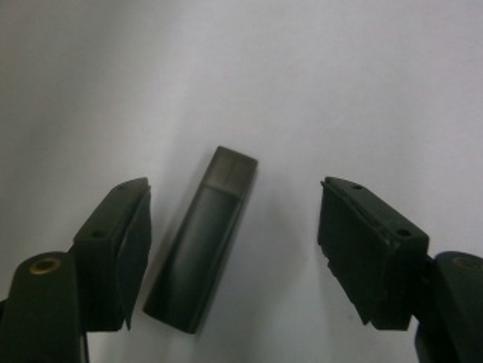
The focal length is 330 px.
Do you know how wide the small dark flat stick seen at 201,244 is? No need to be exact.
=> Best guess: 0.02 meters.
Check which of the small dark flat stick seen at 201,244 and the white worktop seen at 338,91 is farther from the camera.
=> The white worktop, it's more distant.
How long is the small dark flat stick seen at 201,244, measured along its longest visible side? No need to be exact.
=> I'd say 0.06 meters.
